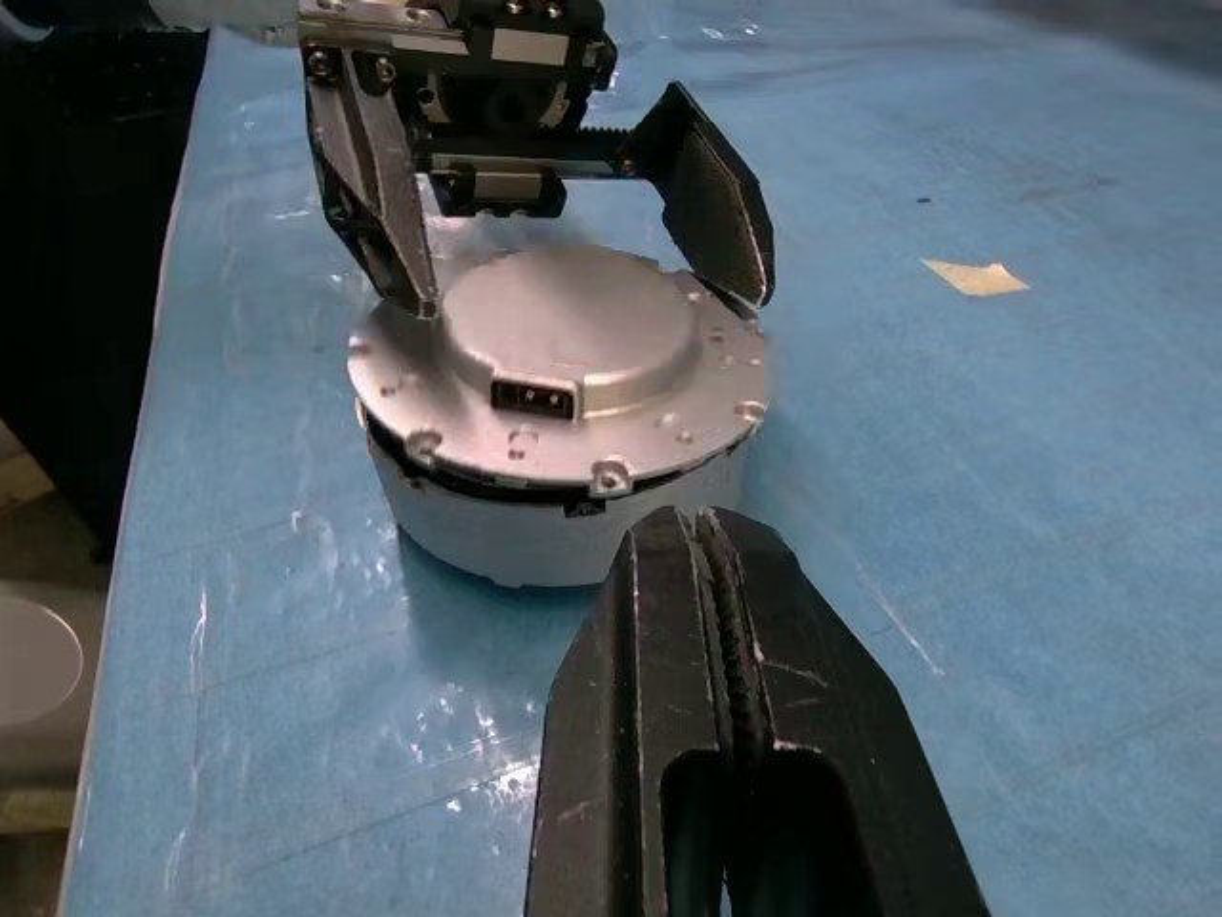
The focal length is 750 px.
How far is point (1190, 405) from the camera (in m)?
0.217
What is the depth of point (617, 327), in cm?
15.9
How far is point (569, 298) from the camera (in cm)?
16.5
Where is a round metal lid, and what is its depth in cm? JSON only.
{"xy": [646, 377], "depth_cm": 15.1}
